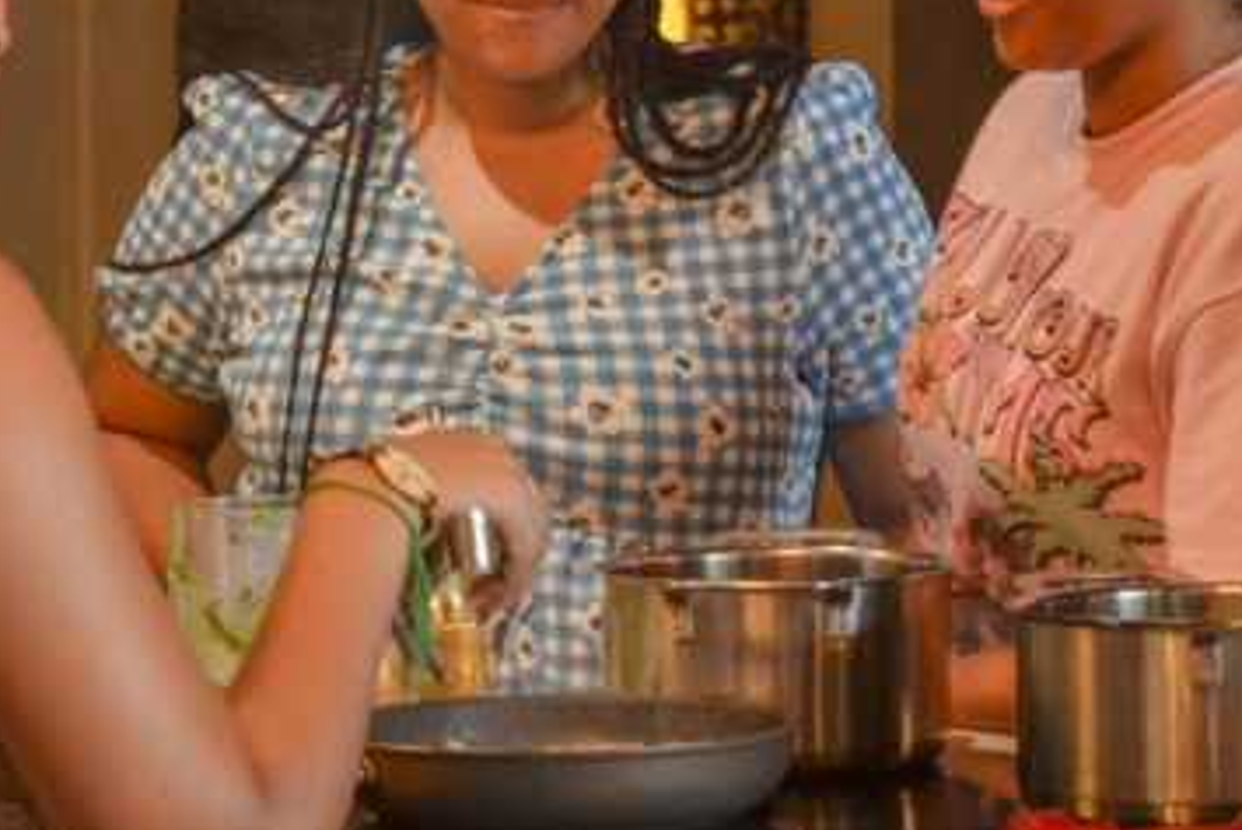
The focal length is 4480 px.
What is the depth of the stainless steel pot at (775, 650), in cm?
258.0
